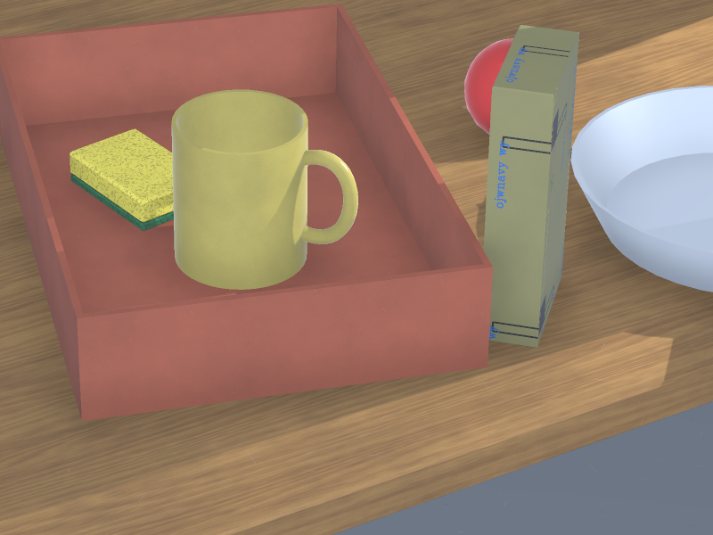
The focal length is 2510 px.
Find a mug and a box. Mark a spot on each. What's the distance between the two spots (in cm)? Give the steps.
Mug: pixel (247, 193), depth: about 162.4 cm
Box: pixel (528, 180), depth: about 155.2 cm
Difference in the image plane: about 17.7 cm
Depth difference = 162.4 - 155.2 = 7.2 cm
Total distance = sqrt(difference in the image plane^2 + depth difference^2) = sqrt(17.7^2 + 7.2^2) = 19.1 cm
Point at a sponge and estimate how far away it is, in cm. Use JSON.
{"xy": [127, 177], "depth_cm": 173.7}
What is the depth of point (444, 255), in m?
1.648
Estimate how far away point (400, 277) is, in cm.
154.3
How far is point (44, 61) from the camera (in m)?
1.824
